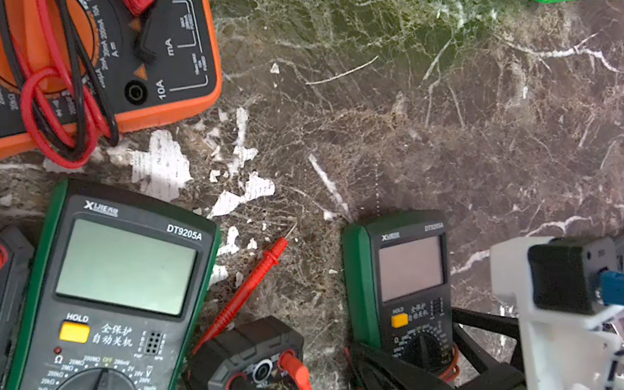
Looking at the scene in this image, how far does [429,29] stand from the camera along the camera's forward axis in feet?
1.097

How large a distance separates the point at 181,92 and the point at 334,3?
0.476ft

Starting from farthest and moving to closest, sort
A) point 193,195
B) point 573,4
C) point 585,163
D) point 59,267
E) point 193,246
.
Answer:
point 585,163, point 573,4, point 193,195, point 193,246, point 59,267

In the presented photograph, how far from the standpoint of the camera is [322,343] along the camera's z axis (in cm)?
28.8

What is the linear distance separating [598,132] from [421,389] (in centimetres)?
39.3

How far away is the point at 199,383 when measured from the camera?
0.631 feet

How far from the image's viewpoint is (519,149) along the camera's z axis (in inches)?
16.26

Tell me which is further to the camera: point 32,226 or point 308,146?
point 308,146

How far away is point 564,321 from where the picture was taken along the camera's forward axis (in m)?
0.207

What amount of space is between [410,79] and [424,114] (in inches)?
1.15

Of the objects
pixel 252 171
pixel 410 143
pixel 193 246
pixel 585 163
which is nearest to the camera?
pixel 193 246

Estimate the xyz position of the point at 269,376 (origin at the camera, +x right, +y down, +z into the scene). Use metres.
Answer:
(-0.024, 0.093, 0.211)

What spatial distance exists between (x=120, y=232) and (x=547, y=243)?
0.209m

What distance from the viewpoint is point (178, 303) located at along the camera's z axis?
0.656ft

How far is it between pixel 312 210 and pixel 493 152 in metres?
0.200

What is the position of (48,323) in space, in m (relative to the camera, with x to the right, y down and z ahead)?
(-0.120, 0.055, 0.162)

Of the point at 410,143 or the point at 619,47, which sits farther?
the point at 619,47

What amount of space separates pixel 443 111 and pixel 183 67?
234mm

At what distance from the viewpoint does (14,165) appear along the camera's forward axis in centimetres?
17.4

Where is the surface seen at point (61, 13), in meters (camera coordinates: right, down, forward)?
(-0.094, -0.064, 0.140)

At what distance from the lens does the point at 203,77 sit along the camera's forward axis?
18.7cm

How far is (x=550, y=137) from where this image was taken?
441 mm

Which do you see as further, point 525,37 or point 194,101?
point 525,37
